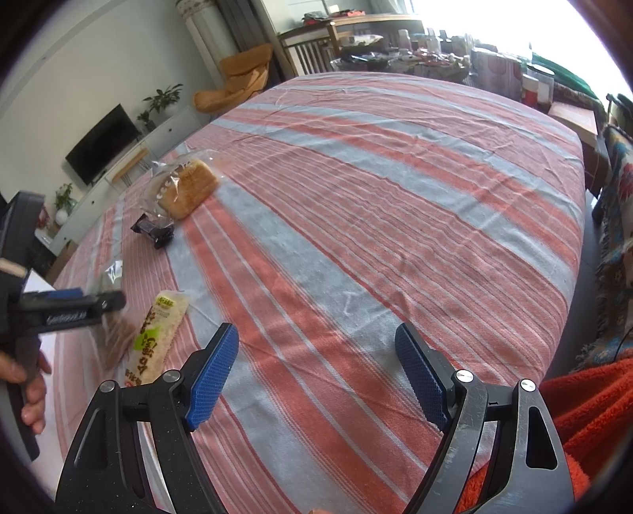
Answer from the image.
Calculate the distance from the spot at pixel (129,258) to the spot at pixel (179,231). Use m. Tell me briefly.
It comes to 0.099 meters.
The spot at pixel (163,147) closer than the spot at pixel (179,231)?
No
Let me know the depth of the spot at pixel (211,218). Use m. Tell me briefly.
The depth is 0.235 meters.
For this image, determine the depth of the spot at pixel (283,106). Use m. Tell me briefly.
About 0.394 meters.
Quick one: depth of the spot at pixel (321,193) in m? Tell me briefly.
0.202 meters, roughly.
